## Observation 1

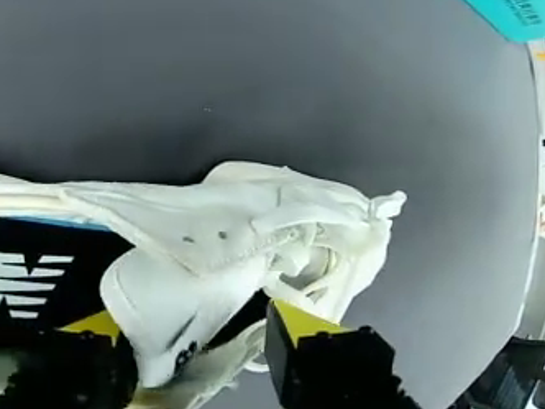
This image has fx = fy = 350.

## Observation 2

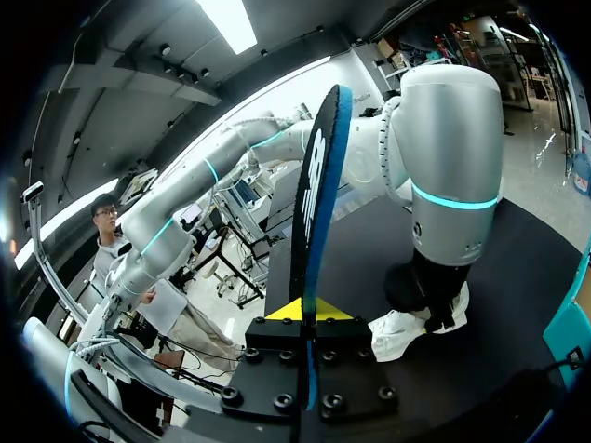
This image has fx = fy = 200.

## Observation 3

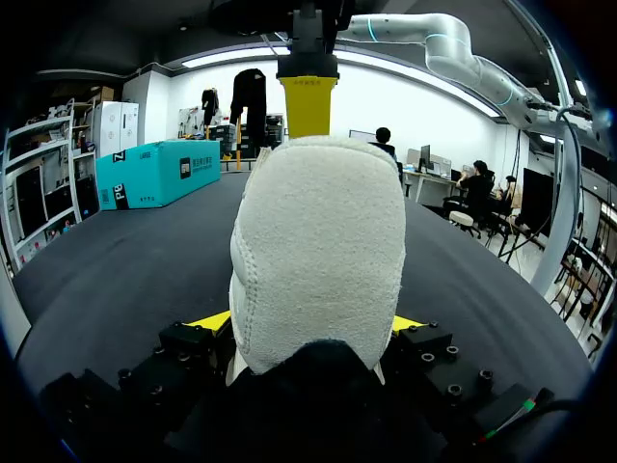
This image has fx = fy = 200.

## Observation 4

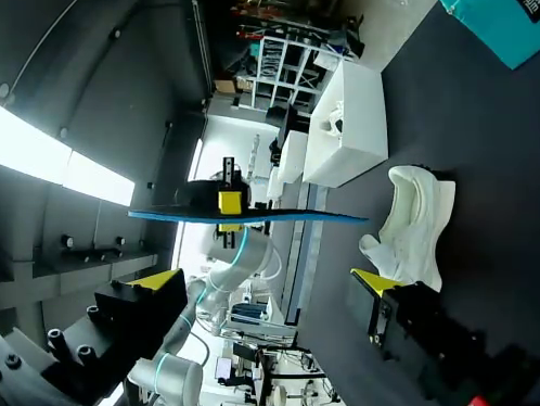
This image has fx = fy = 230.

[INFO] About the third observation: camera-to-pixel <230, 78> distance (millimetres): 2460
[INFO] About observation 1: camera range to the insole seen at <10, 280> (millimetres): 106
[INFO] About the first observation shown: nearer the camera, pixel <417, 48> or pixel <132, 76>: pixel <132, 76>
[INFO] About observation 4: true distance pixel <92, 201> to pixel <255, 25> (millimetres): 3468
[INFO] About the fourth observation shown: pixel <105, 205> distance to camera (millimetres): 2935
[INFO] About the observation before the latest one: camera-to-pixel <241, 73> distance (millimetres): 1595
